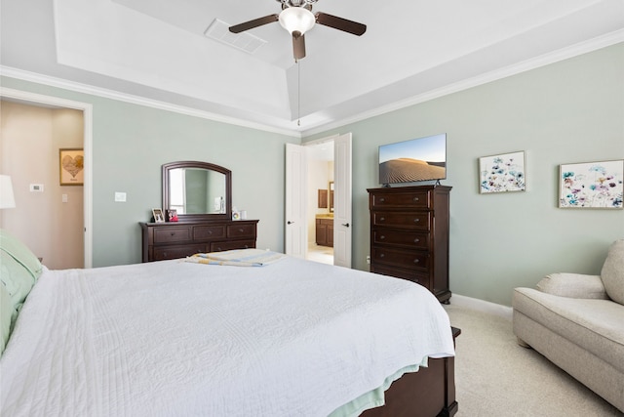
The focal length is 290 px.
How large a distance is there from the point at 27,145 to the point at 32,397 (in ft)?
16.3

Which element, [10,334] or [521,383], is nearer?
[10,334]

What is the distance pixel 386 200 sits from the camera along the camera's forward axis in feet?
11.6

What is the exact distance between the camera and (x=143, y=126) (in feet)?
12.7

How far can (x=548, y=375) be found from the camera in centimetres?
200

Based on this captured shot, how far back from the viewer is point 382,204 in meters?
3.57

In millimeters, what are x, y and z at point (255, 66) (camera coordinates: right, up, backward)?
(-774, 1953, -4051)

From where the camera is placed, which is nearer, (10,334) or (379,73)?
(10,334)

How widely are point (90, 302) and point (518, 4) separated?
3.47 meters

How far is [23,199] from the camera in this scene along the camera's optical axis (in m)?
4.04

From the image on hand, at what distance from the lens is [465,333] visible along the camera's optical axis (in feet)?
8.75

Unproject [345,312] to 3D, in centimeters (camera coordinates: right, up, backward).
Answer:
(13, -42, -117)

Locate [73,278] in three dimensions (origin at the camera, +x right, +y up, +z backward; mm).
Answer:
(-1388, -409, -1708)

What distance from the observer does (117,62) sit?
321 cm

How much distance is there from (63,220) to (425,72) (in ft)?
17.2

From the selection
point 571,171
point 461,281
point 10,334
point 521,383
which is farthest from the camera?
point 461,281

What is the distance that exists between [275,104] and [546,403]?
14.2 feet

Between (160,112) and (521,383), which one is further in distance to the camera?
(160,112)

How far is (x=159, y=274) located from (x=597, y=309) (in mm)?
2893

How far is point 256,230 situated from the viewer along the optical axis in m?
4.61

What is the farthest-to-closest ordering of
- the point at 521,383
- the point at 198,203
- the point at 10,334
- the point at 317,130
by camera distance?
the point at 317,130 → the point at 198,203 → the point at 521,383 → the point at 10,334

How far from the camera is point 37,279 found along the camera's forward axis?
1.55 m

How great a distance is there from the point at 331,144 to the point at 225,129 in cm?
233
